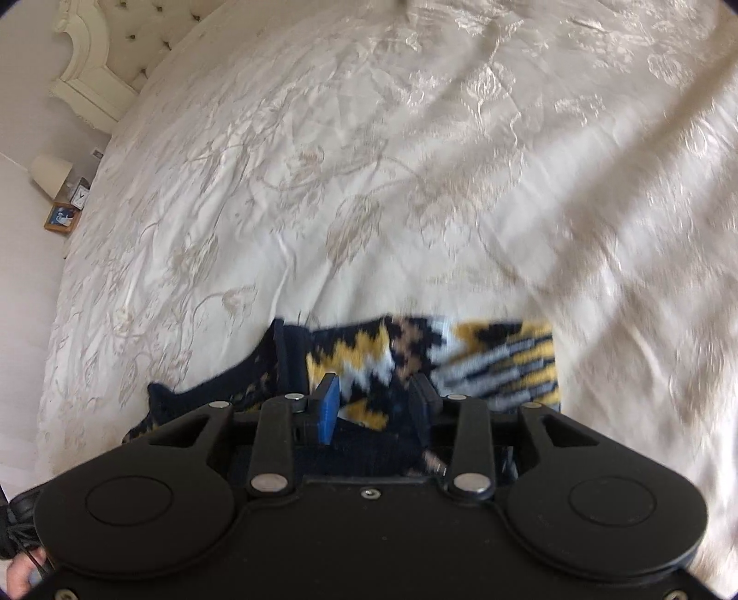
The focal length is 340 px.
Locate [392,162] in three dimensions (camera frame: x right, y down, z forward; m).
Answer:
(0.014, -0.103, 0.238)

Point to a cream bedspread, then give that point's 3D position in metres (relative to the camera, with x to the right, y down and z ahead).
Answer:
(369, 161), at (-0.003, -0.109, 0.249)

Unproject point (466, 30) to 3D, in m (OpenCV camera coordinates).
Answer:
(0.099, -0.287, 0.267)

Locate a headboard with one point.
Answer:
(96, 60)

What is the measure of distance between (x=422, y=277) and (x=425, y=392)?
9.5 centimetres

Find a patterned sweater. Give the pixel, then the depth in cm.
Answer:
(369, 355), 19.1 cm

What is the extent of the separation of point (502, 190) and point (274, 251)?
17.6cm

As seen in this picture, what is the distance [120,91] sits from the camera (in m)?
0.924

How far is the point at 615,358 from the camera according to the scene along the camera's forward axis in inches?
5.24

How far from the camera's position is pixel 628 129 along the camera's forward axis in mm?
157

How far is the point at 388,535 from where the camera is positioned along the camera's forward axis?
45 millimetres

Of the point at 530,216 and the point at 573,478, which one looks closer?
the point at 573,478

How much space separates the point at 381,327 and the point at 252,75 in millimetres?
532

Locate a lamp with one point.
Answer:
(50, 173)

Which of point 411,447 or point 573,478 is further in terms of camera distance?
point 411,447

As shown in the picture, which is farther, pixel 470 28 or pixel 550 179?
pixel 470 28

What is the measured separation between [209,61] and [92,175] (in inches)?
42.27

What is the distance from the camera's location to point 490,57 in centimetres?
23.6

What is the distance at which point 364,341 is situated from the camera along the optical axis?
0.196 metres

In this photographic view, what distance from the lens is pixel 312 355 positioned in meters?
0.209

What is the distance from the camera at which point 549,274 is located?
163 mm
